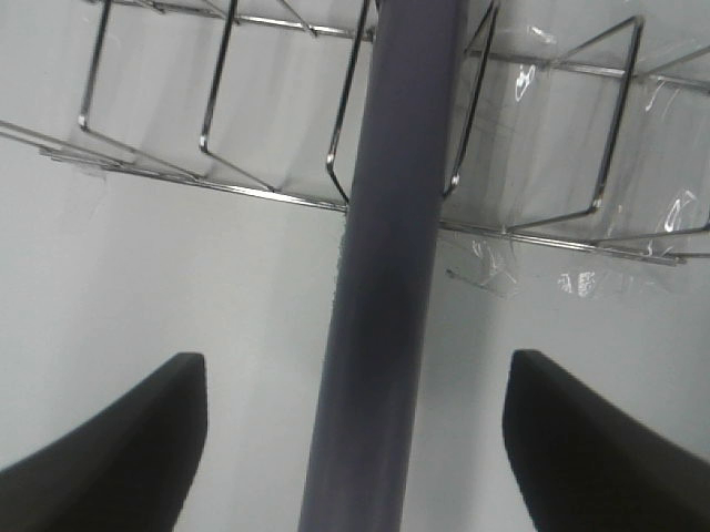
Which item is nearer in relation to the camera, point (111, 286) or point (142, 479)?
point (142, 479)

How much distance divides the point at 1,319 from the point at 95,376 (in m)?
0.053

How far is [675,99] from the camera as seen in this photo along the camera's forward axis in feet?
0.803

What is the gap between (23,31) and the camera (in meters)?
0.262

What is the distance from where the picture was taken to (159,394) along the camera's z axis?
0.314 feet

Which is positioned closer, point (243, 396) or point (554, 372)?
point (554, 372)

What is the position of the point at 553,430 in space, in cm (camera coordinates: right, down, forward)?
(3.4, 3.2, 9.7)

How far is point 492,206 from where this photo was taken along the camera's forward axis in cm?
25.1

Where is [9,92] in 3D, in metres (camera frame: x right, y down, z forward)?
(-0.163, -0.073, 0.264)

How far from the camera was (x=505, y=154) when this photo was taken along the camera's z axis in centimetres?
25.0

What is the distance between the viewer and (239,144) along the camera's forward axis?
259 millimetres

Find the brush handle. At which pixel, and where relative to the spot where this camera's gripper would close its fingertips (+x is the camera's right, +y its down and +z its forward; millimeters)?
(388, 278), offset (11, -21, 57)

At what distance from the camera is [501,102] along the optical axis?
250 mm

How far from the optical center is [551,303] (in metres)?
0.252

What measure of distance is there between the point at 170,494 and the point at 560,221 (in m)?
0.205

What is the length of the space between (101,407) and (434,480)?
0.531ft

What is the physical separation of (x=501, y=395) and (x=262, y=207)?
0.460ft

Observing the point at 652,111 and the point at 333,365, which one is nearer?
the point at 333,365
